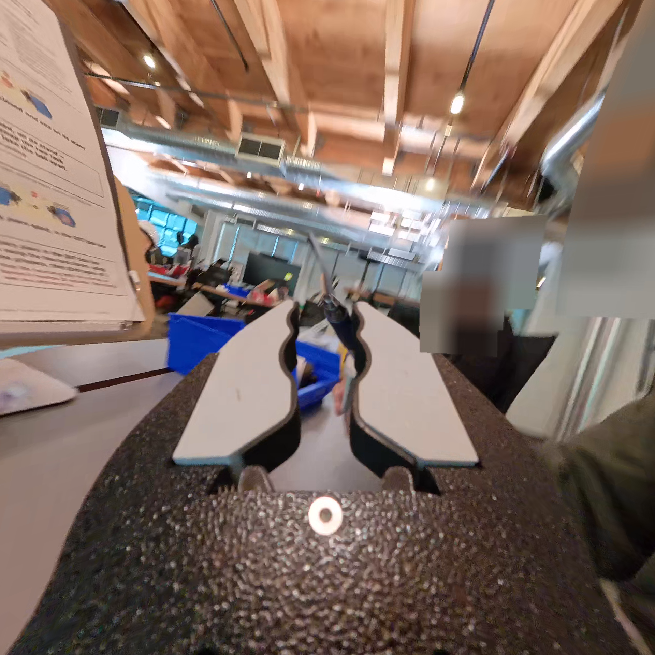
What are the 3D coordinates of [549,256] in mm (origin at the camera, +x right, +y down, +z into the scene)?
(2941, -940, 3648)

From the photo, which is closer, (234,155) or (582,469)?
(582,469)

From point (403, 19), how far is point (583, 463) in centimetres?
292.6

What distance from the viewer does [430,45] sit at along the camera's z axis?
2.482 meters

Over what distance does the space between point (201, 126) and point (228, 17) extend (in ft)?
7.209

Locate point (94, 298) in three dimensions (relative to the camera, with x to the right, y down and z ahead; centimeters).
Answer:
(-26.2, -3.2, 30.9)

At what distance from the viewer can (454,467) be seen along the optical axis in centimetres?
6.1

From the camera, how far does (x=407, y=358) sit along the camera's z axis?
0.298ft

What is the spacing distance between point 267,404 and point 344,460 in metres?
0.338

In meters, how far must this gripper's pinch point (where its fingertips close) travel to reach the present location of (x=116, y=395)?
0.379

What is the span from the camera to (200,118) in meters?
4.638

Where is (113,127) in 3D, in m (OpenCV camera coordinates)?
(-3.237, -3.035, 4.161)

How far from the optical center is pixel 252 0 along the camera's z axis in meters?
2.227

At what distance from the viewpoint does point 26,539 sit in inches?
6.83

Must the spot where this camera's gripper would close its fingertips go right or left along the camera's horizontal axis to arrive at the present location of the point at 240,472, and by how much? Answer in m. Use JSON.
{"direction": "left", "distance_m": 0.019}

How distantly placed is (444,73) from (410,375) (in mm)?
3781

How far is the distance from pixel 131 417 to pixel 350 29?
3648 mm

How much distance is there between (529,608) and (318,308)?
4654 mm

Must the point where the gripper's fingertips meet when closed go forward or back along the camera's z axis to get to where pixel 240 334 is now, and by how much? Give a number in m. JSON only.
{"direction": "back", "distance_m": 0.041}

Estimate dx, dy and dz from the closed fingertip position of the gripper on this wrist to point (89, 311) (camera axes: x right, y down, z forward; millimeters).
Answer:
(-258, -7, 155)

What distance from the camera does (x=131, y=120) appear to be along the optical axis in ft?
13.628

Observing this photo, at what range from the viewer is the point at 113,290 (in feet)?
1.105

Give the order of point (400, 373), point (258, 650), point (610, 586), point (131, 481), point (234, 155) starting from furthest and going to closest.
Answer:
point (234, 155)
point (610, 586)
point (400, 373)
point (131, 481)
point (258, 650)

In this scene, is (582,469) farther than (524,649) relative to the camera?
Yes

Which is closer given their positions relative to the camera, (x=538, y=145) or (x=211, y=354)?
(x=211, y=354)

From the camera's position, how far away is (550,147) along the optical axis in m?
2.307

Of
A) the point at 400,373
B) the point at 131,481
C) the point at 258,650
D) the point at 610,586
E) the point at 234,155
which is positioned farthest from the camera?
the point at 234,155
